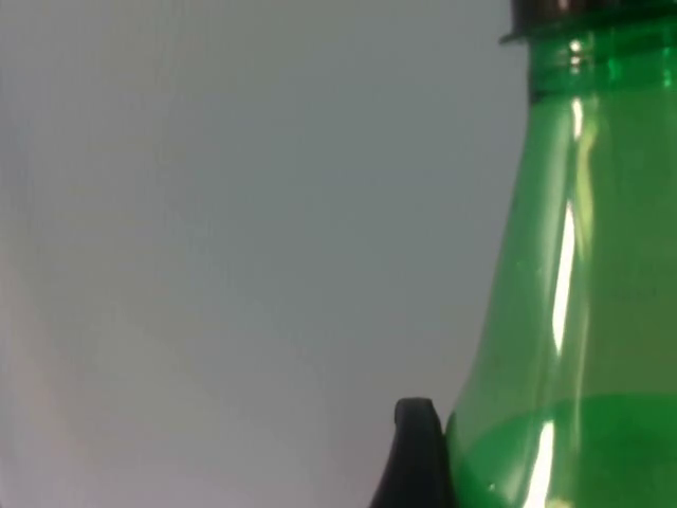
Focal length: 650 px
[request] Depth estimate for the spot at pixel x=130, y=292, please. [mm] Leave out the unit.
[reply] 259
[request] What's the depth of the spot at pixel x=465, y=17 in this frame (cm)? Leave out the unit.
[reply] 21.3
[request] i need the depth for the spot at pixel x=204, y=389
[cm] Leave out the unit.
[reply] 27.1
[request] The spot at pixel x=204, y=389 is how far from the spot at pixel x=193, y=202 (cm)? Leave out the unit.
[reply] 8.1
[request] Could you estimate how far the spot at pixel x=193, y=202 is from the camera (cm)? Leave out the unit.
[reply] 24.2
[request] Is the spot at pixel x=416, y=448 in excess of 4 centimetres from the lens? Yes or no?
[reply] Yes.
